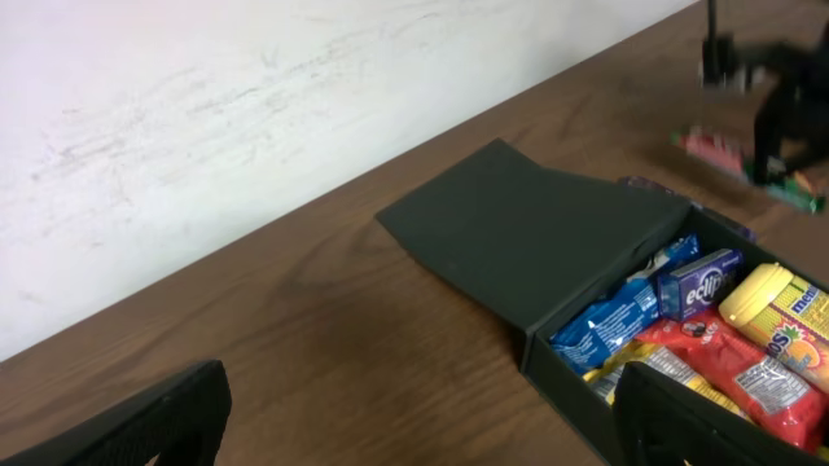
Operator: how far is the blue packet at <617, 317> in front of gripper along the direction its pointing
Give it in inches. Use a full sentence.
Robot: The axial distance from the jaws to the blue packet at <617, 317> is 8.2 inches.
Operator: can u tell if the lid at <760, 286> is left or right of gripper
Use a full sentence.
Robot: Horizontally, the lid at <760, 286> is offset from the gripper to the right.
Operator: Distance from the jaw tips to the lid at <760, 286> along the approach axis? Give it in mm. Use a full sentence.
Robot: The approach depth from the fingertips to the lid at <760, 286> is about 190 millimeters.
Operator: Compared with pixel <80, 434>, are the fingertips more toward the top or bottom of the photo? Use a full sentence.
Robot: The fingertips are nearer the top of the photo than pixel <80, 434>.
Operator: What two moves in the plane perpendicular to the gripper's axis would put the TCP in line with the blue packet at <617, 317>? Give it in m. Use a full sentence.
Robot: Aligning the claw with the blue packet at <617, 317> in gripper coordinates takes 0.165 meters right and 0.143 meters down.
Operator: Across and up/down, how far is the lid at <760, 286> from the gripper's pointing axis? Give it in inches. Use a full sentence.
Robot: To line the gripper up with the lid at <760, 286> in its own frame, it should move 10.1 inches right and 3.9 inches down.
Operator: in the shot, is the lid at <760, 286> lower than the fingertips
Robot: No.
